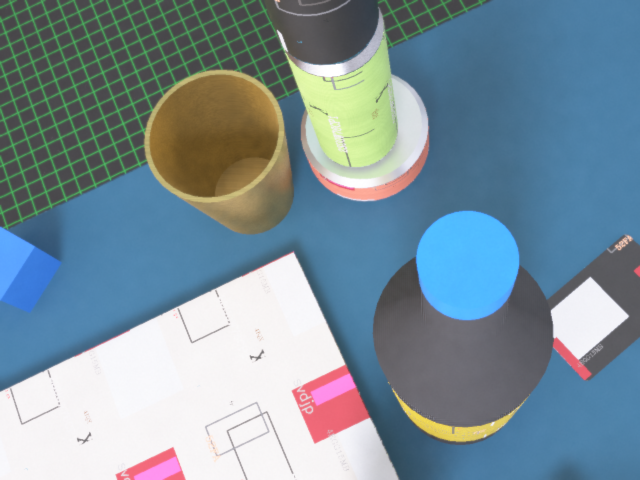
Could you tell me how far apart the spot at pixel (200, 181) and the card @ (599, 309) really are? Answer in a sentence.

The card @ (599, 309) lies at a distance from the spot at pixel (200, 181) of about 27.3 cm.

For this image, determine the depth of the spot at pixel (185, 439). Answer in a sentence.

The z-distance from the camera to the spot at pixel (185, 439) is 53.7 cm.

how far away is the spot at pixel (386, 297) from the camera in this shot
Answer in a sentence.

Looking through the camera, the spot at pixel (386, 297) is about 35.8 cm away.

